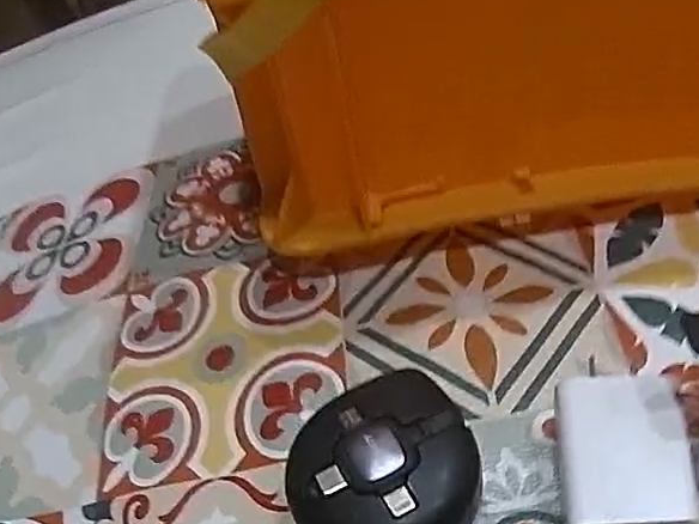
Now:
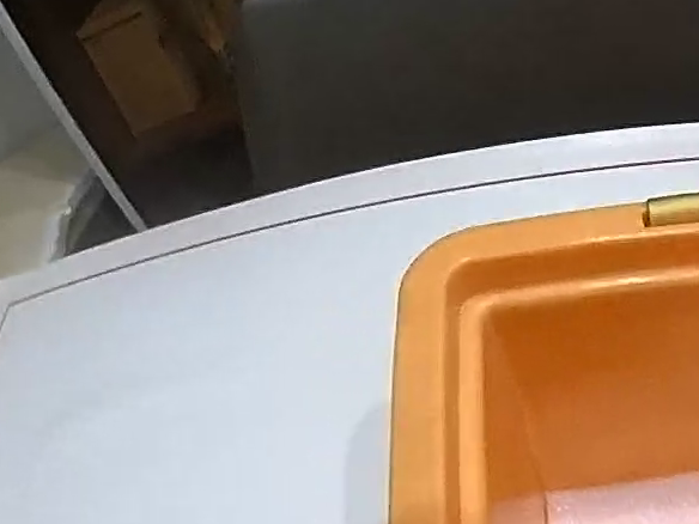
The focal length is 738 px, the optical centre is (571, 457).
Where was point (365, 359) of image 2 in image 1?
[186, 48]
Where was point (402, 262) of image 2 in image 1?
hidden
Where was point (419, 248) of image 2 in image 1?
hidden
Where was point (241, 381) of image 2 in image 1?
[87, 82]
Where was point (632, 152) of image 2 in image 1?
out of view
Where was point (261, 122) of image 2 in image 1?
out of view
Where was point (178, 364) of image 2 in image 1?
[37, 91]
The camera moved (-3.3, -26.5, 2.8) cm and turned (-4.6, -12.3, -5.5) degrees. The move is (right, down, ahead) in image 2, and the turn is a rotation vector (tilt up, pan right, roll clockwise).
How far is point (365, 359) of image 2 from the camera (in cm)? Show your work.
Match in image 1: (186, 48)
Lens distortion: too large to triangulate
Depth by eye ~ 36.7 cm
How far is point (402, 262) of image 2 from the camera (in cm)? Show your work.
Match in image 1: hidden, so can't triangulate
Depth by eye ~ 39.7 cm
